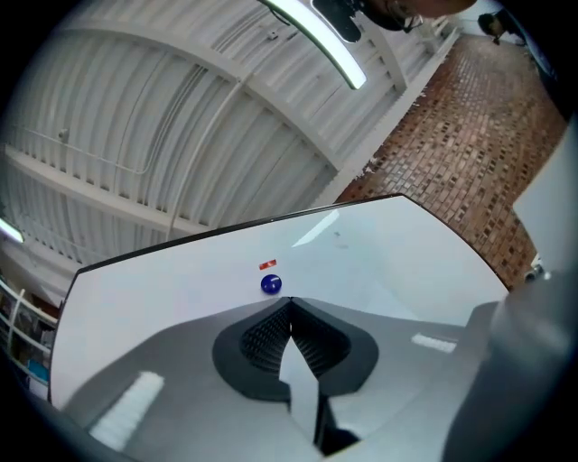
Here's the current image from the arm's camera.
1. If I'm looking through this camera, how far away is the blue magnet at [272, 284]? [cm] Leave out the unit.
17.6
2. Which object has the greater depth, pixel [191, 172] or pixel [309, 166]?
pixel [309, 166]
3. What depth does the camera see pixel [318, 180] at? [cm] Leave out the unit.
160.9
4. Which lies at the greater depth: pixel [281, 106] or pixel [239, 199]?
pixel [239, 199]
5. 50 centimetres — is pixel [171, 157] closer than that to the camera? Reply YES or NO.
NO
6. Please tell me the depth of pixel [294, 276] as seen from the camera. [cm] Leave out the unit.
19.1
